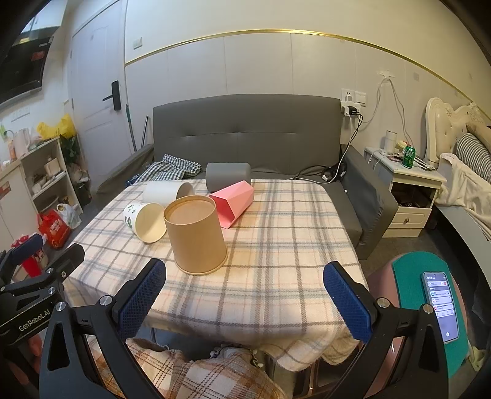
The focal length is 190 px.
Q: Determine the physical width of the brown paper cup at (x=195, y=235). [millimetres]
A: Looks like 71 mm.
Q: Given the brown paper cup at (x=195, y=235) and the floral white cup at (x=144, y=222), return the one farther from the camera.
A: The floral white cup.
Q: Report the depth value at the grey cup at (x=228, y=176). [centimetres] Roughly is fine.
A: 42 cm.
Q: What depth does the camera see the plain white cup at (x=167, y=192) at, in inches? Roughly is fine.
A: Roughly 14 in.
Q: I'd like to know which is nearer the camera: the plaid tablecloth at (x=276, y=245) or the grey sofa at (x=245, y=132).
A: Going with the plaid tablecloth.
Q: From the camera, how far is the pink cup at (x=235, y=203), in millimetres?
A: I'd estimate 328 mm.
